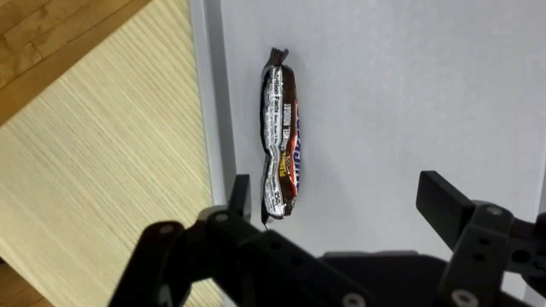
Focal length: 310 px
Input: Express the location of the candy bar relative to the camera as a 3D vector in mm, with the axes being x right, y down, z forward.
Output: (3, -7, 233)
